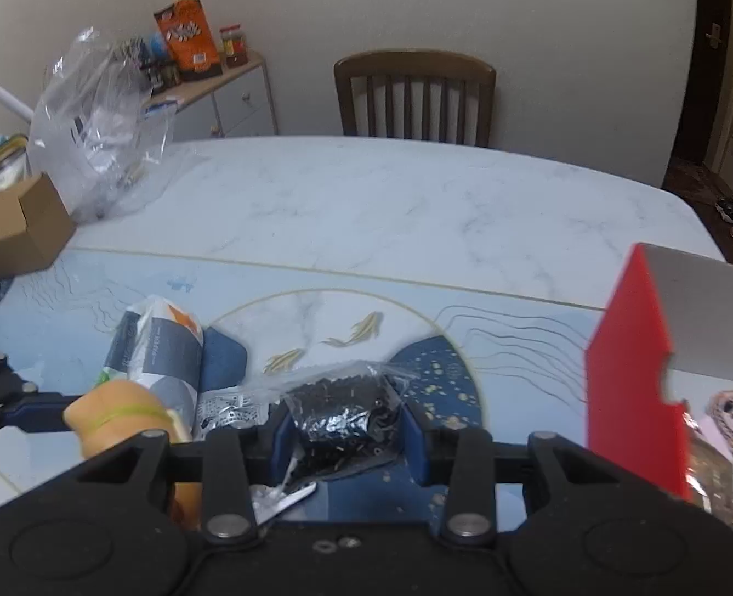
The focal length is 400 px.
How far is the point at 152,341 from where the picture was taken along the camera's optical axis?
25.7 cm

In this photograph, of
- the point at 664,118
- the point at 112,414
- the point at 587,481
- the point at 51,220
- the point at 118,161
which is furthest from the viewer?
the point at 664,118

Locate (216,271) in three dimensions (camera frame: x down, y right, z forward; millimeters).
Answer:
(-27, -147, 383)

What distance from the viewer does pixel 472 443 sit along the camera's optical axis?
0.089m

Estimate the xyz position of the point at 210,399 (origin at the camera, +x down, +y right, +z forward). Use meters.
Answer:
(0.072, -0.110, 0.269)

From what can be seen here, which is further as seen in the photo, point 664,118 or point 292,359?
point 664,118

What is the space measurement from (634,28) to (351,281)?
110.4 centimetres

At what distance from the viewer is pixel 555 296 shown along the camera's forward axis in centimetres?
32.9

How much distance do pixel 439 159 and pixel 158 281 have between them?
0.378 meters

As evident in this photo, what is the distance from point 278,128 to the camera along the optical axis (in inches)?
50.34

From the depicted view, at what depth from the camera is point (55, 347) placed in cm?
32.3

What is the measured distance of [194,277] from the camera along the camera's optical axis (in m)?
0.378

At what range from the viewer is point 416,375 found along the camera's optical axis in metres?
0.284

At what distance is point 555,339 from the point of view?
296 millimetres

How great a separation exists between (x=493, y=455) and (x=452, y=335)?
228 millimetres

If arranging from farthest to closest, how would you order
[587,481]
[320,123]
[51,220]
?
1. [320,123]
2. [51,220]
3. [587,481]

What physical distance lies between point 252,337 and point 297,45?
1.090 metres

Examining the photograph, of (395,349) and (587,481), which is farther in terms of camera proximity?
(395,349)

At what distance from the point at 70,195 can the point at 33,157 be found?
87 millimetres

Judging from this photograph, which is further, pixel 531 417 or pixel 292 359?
pixel 292 359

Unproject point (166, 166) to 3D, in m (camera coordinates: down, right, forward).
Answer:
(-0.216, -0.321, 0.582)

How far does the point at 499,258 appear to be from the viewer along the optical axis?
1.211ft

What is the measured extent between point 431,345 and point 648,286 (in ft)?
0.538
